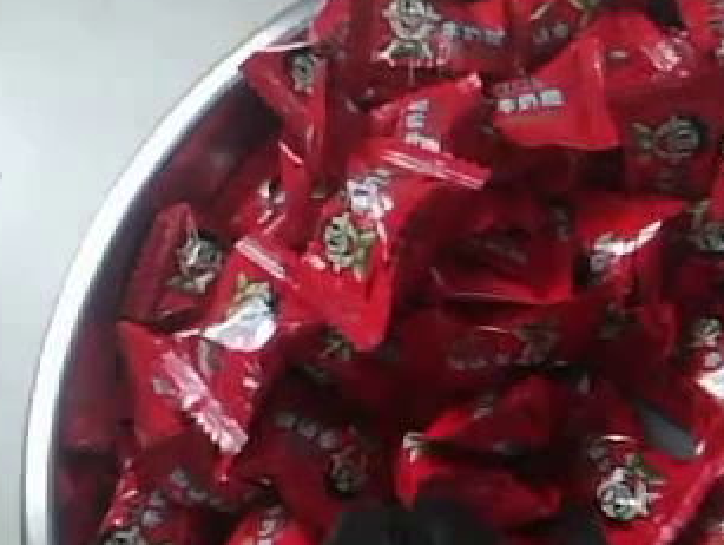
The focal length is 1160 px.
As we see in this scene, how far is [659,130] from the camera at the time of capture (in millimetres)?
243

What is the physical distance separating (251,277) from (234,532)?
5.4 centimetres

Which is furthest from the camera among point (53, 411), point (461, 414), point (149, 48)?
point (149, 48)

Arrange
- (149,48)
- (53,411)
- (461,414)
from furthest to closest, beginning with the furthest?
(149,48), (53,411), (461,414)

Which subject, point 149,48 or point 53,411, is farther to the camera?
point 149,48

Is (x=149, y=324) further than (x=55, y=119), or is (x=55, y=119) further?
(x=55, y=119)

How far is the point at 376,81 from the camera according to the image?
0.854 ft

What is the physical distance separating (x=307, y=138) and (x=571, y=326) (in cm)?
7.4

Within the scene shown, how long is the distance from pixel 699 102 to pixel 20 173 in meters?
0.190

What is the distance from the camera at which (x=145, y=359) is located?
0.851 ft

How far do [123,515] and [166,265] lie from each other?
0.059 m

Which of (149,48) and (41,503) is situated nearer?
(41,503)

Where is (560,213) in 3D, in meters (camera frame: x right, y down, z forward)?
(0.044, -0.013, 0.255)

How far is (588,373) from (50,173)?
0.165 m

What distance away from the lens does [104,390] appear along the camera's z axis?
264 mm

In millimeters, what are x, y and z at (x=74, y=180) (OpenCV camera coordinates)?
(-79, -25, 325)

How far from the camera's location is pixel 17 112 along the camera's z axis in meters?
0.339

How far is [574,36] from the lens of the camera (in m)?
0.263

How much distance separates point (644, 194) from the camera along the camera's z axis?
0.825 ft

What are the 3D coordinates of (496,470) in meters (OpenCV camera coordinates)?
(0.027, 0.040, 0.231)

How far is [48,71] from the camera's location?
341 millimetres

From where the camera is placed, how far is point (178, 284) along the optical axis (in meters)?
0.273

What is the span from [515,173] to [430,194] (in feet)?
0.120
